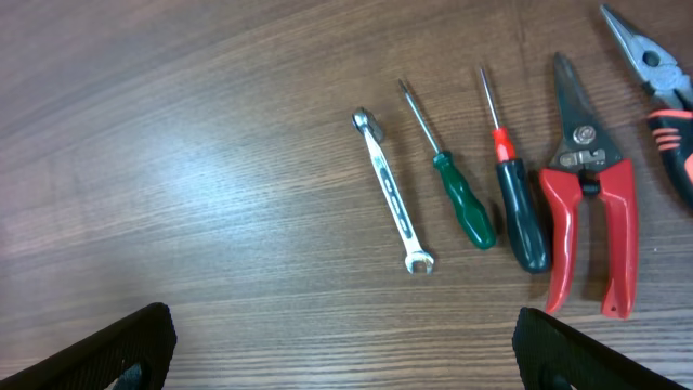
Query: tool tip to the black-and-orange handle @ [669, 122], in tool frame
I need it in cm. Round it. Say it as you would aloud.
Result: Right nineteen centimetres, up two centimetres, forward thirteen centimetres.
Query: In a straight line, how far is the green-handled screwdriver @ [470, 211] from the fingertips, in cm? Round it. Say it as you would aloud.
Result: Seventeen centimetres.
